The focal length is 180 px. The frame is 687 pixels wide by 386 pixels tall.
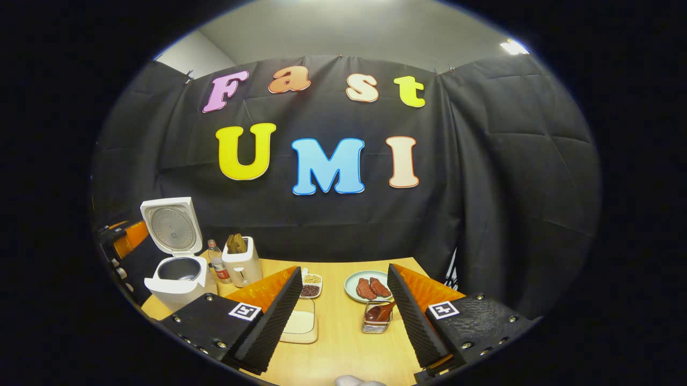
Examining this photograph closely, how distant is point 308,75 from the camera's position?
747 mm

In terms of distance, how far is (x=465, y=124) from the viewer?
2.560ft

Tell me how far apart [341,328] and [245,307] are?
48.7 cm

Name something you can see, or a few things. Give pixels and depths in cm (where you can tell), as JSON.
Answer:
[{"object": "rice cooker", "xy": [177, 270]}, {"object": "white toaster", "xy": [243, 261], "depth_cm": 47.6}, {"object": "wooden table", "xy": [344, 342]}, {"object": "wire chopstick holder", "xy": [376, 320]}, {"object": "small bottle", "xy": [217, 265], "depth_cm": 46.1}]

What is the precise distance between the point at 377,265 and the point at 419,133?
0.826m

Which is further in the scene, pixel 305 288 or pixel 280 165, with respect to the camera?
pixel 280 165

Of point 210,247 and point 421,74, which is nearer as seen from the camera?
point 210,247

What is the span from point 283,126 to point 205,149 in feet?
1.502

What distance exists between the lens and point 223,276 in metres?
0.472

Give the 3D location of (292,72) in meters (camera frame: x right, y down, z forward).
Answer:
(-0.311, -0.831, 0.725)

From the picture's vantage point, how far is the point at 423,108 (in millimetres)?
856

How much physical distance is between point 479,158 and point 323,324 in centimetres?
109.3

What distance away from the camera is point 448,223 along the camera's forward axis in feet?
2.734

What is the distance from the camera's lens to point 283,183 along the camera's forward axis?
799 millimetres

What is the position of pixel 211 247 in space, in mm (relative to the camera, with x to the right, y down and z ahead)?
(-486, 210, 466)

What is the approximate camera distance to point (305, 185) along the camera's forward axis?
2.691ft

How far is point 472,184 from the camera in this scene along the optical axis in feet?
2.456

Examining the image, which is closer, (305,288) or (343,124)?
(305,288)
